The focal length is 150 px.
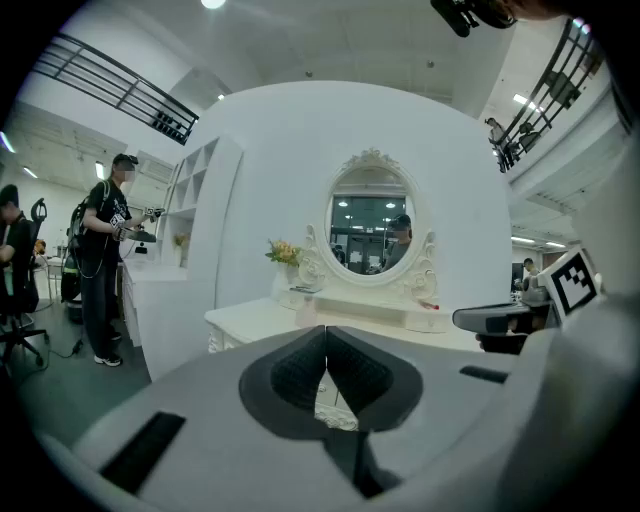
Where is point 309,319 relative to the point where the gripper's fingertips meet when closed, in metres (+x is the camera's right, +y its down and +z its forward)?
(-0.050, 0.167, 0.372)

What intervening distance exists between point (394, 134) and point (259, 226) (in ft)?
3.217

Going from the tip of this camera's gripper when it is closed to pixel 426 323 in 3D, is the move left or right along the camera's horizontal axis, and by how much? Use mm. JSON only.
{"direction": "right", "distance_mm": 375}

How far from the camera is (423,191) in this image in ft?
1.980

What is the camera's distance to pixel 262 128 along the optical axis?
1.063 m

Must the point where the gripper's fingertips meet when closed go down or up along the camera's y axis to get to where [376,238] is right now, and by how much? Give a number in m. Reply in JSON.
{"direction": "up", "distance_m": 0.130}

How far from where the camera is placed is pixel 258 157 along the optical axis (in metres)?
1.020

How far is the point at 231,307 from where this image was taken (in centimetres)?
54.4

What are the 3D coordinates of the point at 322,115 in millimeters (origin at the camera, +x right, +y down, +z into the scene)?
(4, -981, 843)

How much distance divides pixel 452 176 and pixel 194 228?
1530mm

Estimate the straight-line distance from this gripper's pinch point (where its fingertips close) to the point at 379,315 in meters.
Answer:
0.589

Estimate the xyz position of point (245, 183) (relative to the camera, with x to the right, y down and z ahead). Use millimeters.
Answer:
(-588, -546, 1029)

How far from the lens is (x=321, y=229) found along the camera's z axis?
748mm

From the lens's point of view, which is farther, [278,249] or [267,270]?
[267,270]

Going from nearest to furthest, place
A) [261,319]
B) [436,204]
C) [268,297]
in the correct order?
[261,319]
[436,204]
[268,297]

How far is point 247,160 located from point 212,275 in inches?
38.03

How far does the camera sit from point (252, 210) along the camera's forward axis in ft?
3.172

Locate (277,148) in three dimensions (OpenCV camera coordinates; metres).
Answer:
(-0.328, -0.784, 0.960)

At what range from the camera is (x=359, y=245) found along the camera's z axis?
73.2 centimetres

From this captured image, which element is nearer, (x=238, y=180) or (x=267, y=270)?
(x=267, y=270)

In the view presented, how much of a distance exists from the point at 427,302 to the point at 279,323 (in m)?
0.609

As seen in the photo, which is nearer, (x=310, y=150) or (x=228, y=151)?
(x=310, y=150)

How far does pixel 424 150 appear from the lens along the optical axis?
0.602 metres

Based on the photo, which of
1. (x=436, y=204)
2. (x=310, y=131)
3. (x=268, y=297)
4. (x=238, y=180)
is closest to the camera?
(x=436, y=204)

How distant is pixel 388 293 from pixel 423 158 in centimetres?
69.8

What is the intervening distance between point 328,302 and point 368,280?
0.683ft

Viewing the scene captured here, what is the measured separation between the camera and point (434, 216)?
1.912ft
